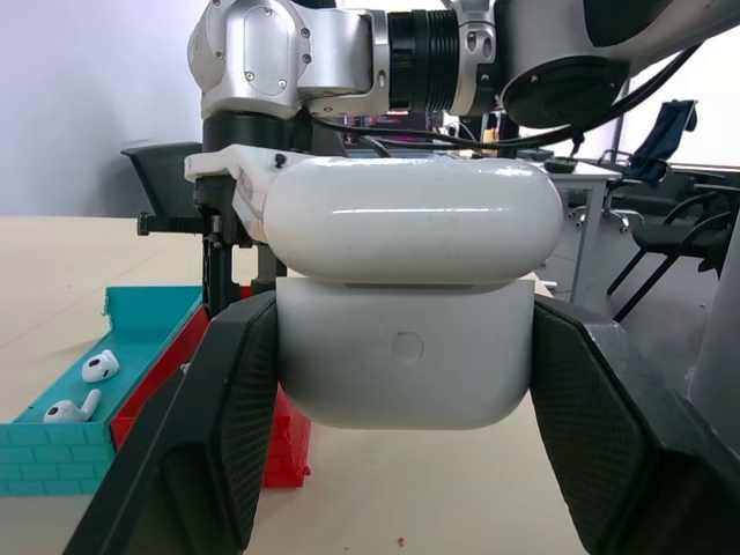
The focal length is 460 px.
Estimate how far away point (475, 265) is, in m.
0.076
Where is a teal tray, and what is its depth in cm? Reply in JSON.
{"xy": [69, 445], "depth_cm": 21.8}
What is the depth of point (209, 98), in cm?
23.0
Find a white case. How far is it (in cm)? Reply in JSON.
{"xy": [405, 296], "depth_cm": 8.4}
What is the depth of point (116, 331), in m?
0.390
